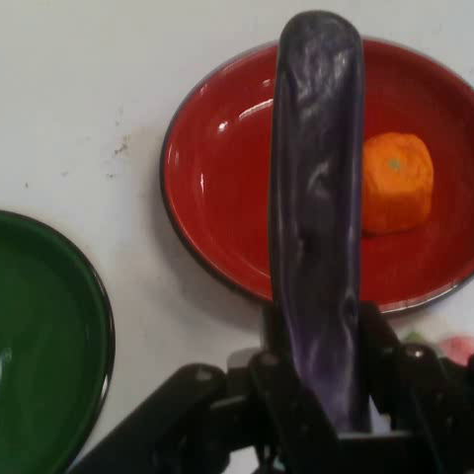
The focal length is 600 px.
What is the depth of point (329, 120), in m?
0.184
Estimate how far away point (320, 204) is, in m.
0.182
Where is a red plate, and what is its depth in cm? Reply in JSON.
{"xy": [220, 168], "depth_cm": 45.3}
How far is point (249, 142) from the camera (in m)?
0.464
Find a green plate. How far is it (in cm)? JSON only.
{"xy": [3, 326], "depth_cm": 40.3}
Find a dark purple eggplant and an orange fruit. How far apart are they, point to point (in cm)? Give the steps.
Dark purple eggplant: at (317, 207), depth ≈ 18.2 cm
Orange fruit: at (396, 183), depth ≈ 38.5 cm
Difference in the image plane ≈ 9.0 cm
Depth difference = 38.5 - 18.2 = 20.3 cm
Distance = sqrt(difference in the image plane^2 + depth difference^2) = sqrt(9.0^2 + 20.3^2) = 22.2 cm
